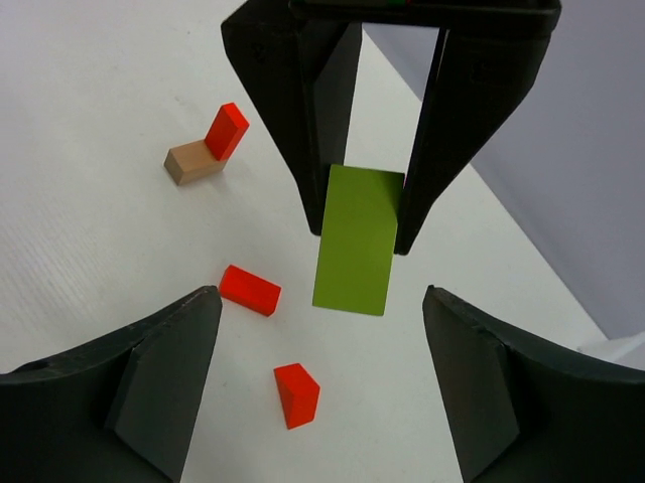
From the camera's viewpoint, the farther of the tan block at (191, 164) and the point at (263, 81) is the tan block at (191, 164).
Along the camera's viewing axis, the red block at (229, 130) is 326 millimetres out.
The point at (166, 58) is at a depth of 405 millimetres.
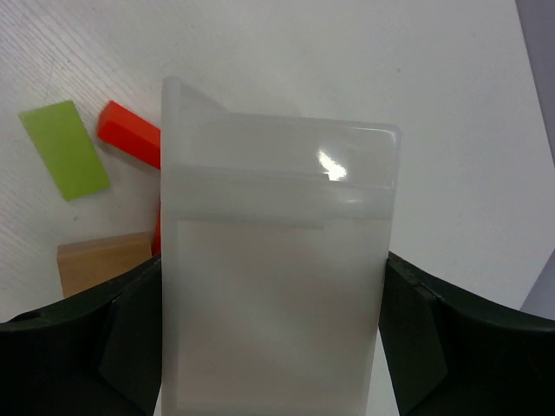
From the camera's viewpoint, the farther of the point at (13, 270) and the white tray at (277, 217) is the point at (13, 270).
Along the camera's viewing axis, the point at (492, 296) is 507 millimetres out.
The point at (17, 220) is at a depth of 191 millimetres.
